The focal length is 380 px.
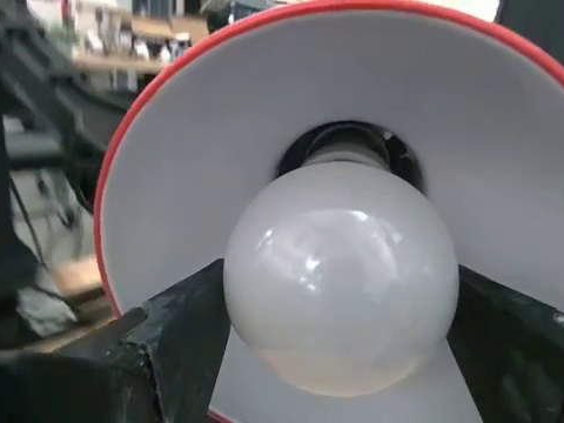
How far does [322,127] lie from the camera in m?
0.12

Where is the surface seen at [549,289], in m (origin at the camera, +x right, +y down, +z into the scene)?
(0.076, 0.022, 0.104)

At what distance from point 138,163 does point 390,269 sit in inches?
3.07

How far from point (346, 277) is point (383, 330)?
1.3 centimetres

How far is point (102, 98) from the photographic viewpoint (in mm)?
316

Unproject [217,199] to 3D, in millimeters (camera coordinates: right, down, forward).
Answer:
(-21, -4, 127)

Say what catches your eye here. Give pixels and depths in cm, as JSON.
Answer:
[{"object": "socket", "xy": [349, 140], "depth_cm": 11.4}, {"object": "white-lined shade", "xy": [519, 165], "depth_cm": 10.0}, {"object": "pale white lightbulb", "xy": [338, 276], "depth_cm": 7.8}]

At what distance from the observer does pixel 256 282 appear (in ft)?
0.27

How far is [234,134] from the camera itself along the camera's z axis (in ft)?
0.38

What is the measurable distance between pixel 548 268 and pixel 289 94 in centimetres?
8.8

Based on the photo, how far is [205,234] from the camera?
131 millimetres

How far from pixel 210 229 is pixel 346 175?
2.30 inches

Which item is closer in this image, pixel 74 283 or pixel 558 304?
pixel 558 304

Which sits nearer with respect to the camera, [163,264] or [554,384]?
[554,384]

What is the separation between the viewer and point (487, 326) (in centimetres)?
7.9

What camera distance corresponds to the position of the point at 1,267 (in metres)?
0.50

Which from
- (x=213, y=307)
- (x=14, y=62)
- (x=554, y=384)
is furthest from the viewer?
(x=14, y=62)

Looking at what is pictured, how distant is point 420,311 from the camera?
0.08 m
